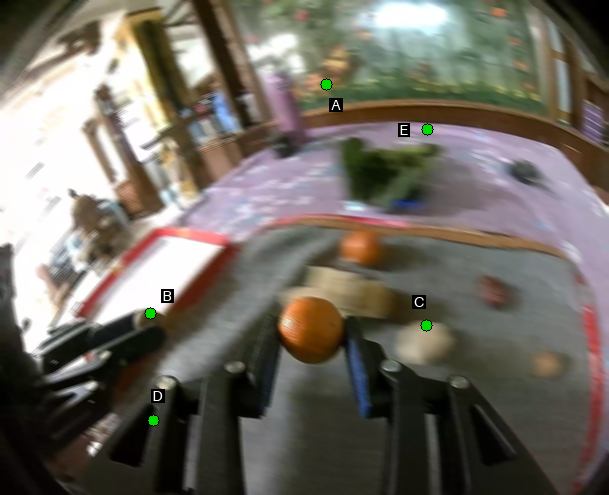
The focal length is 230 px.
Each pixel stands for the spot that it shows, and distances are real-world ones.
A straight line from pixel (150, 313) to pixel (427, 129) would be 25 in long.
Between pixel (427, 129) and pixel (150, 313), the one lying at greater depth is pixel (427, 129).
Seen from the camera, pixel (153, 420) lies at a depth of 2 in.
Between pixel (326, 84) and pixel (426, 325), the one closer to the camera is pixel (426, 325).
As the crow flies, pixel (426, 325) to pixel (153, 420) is 6 in.
